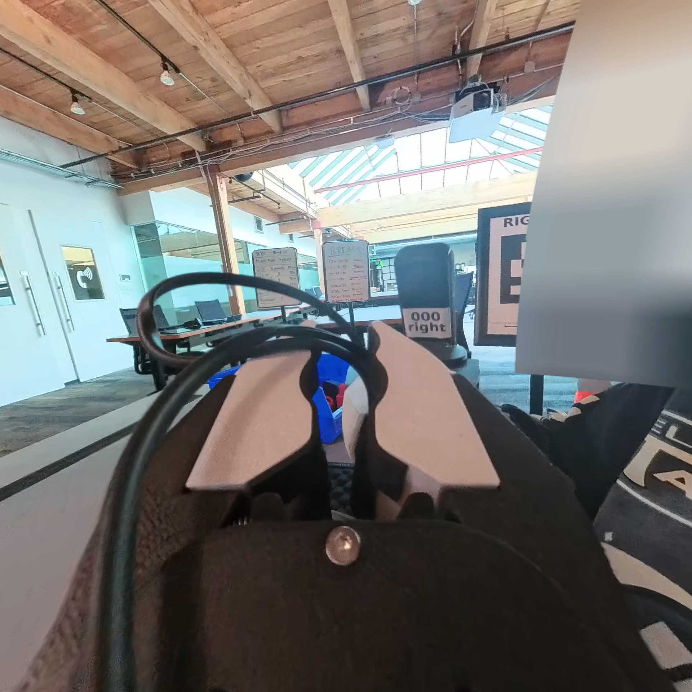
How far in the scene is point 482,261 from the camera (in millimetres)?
619

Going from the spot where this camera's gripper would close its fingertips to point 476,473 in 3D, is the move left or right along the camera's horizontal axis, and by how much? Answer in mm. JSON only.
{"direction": "right", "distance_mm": 30}

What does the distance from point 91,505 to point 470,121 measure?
4158 millimetres

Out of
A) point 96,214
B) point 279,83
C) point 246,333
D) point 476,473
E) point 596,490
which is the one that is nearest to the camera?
point 476,473

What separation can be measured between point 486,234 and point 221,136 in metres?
5.108

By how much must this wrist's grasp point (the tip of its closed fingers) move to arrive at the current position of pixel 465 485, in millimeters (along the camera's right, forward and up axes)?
(26, -81, -40)

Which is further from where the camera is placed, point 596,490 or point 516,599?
point 596,490

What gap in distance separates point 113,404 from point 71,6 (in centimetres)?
354.3

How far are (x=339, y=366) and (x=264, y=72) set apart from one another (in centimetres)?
423.5

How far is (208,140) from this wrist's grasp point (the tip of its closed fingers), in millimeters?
5565

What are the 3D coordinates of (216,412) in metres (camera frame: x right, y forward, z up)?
(-0.036, 0.080, -0.018)

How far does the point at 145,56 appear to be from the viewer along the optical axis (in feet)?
9.656

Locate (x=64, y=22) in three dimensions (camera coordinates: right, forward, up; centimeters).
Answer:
(-246.4, 254.3, 283.0)

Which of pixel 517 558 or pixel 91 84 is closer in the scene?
pixel 517 558

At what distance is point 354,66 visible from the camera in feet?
9.750

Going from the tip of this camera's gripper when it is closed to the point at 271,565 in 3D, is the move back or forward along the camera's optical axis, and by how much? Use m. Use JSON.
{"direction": "back", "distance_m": 0.096}

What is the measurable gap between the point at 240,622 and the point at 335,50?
172.71 inches

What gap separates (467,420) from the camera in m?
0.077

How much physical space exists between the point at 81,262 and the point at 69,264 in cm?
16.6

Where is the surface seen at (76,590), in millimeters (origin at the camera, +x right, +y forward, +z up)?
(-44, 48, -40)

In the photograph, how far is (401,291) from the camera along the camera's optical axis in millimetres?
241

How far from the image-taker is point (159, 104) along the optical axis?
3.575 metres

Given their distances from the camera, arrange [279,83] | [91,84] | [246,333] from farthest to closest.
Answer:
[279,83] → [91,84] → [246,333]

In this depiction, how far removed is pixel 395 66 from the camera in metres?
3.374

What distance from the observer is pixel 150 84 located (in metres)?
3.327

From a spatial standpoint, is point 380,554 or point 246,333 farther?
point 246,333

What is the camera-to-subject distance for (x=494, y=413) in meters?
0.079
